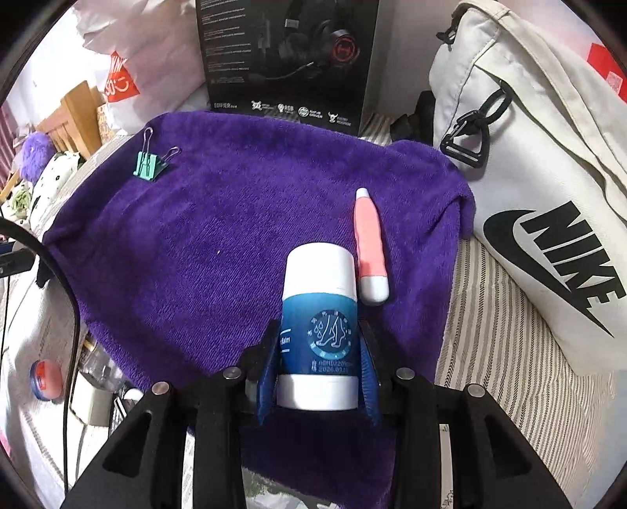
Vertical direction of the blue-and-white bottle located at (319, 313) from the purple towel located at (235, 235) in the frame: down
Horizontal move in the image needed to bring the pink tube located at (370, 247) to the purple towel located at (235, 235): left.
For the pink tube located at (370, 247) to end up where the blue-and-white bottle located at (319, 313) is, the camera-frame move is 31 mm left, 31 mm down and 46 mm back.
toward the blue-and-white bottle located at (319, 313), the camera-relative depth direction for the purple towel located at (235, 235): closer
